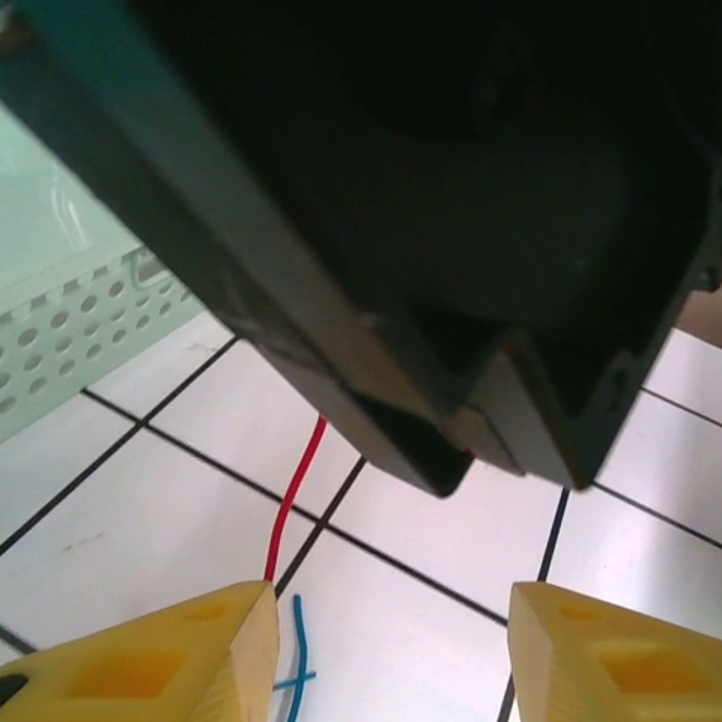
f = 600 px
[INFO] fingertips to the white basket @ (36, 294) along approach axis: 15.1cm
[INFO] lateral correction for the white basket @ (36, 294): left
